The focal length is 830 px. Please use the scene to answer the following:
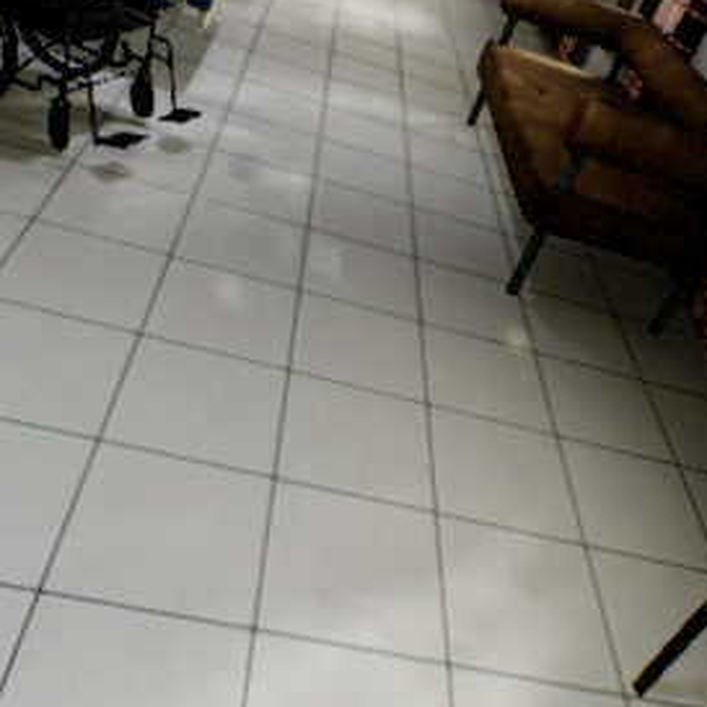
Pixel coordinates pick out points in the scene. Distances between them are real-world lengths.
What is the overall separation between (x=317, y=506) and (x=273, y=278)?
3.71 ft

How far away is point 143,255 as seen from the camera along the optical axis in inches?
122

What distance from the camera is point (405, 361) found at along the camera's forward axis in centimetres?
308

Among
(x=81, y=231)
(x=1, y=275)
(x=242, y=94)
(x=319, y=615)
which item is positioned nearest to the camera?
(x=319, y=615)

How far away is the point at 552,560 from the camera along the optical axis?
251cm

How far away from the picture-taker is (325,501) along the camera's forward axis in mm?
2429

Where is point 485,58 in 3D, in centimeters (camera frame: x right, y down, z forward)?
(80, -177, 484)

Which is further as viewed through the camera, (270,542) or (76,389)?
(76,389)

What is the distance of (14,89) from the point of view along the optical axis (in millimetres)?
3804

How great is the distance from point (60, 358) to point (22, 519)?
61 cm

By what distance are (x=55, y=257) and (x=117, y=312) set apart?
34cm

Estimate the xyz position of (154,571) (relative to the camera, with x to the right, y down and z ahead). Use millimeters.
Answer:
(-484, 529, 2090)

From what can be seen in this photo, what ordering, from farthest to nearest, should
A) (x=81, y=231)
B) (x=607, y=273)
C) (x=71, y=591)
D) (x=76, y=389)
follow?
(x=607, y=273), (x=81, y=231), (x=76, y=389), (x=71, y=591)

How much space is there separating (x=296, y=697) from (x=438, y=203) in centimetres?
284

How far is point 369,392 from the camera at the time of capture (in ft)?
9.42

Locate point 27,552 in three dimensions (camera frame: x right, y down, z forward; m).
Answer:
(-0.77, 0.47, 2.03)

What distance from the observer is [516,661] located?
2191mm

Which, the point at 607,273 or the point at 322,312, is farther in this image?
the point at 607,273

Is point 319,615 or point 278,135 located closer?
point 319,615

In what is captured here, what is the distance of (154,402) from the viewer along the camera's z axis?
2532 millimetres

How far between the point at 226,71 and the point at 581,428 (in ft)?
9.82

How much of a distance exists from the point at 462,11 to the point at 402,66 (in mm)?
2340

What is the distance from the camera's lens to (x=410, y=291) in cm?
348
